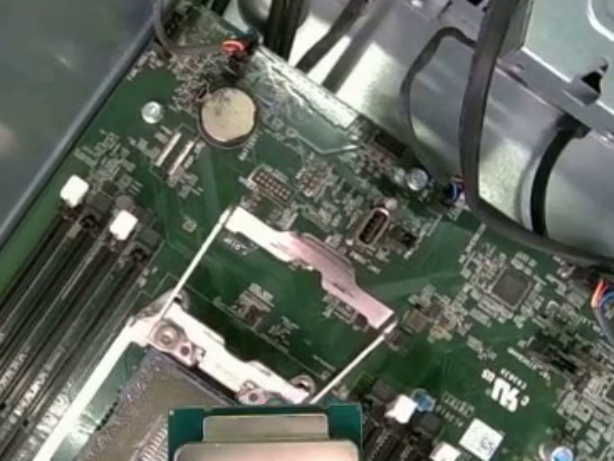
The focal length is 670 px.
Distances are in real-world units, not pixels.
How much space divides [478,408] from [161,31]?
0.177 metres

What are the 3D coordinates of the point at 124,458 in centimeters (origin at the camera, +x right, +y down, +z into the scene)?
(-6.5, 8.1, 22.8)

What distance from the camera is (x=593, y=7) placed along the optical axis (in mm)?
179

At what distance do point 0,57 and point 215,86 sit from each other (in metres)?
0.103

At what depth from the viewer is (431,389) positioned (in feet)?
0.821

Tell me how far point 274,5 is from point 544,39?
0.118 m

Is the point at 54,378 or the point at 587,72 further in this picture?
the point at 54,378

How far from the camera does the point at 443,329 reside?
9.94 inches

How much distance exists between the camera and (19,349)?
227 mm

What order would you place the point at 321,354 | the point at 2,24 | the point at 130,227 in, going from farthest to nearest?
the point at 321,354
the point at 130,227
the point at 2,24

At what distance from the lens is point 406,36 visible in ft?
0.896

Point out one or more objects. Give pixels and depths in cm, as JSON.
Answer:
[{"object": "cpu cover", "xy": [319, 262], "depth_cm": 24.6}]

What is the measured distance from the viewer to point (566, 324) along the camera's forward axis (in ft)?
0.852

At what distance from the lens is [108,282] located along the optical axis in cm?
23.3

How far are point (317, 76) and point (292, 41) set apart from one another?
0.055 ft

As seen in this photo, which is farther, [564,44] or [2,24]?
[564,44]

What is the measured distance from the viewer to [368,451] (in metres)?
0.241

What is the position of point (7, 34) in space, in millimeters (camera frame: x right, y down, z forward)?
(-69, -45, 147)
